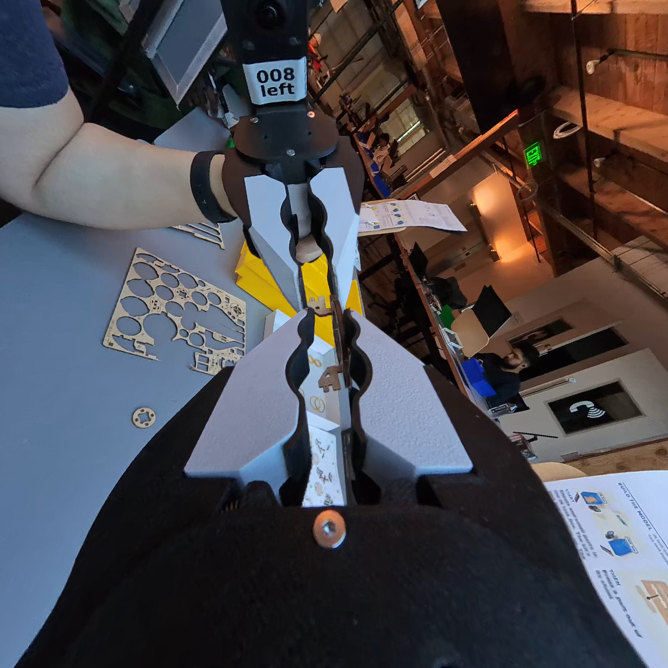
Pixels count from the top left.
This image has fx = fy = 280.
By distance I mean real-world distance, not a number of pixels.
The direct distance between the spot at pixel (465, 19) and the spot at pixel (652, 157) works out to 2.84 metres.
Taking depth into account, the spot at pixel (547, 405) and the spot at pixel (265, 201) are 4.72 metres apart.
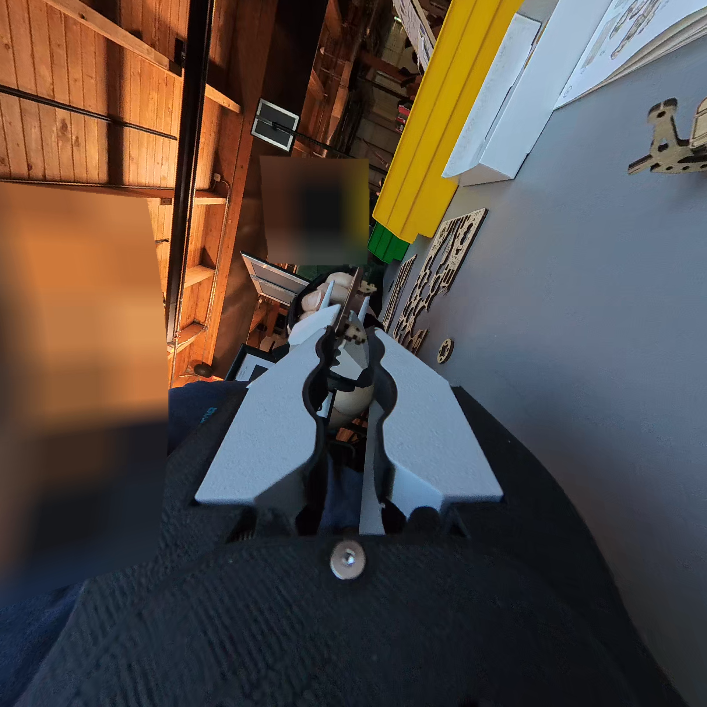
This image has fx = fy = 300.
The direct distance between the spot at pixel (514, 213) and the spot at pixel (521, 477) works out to 0.22 metres.
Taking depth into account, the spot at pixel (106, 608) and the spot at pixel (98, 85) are 4.12 metres apart.
